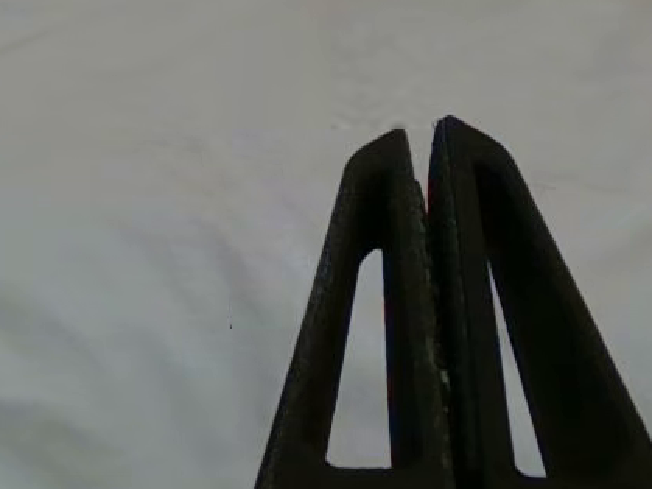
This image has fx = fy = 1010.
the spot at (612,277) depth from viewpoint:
48.9 centimeters
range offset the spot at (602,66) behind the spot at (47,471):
14.6 centimeters
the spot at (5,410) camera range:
47.5 centimeters
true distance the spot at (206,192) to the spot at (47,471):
15.4 centimeters
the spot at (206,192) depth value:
51.8 centimeters
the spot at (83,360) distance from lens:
48.0 centimeters
